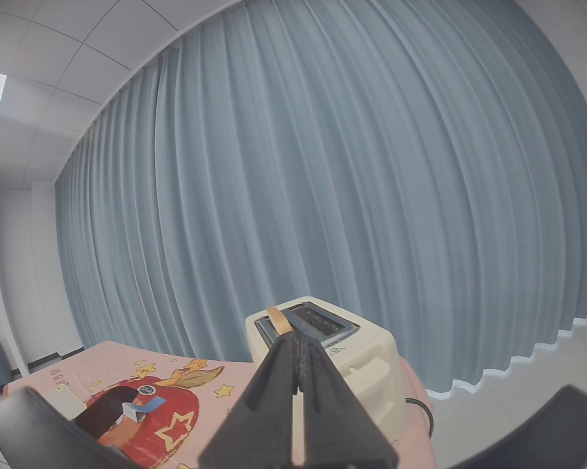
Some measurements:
Q1. Range to the spot at pixel x=271, y=281? Round it. Say it as you would aloud.
A1. thirty-six inches

Q2. depth of the spot at pixel x=458, y=280
Round it. Say it as you would aloud.
A2. twenty-eight inches

Q3. Distance of the spot at pixel x=300, y=240 from the lens? Round it. Say it as you would aloud.
A3. thirty-four inches

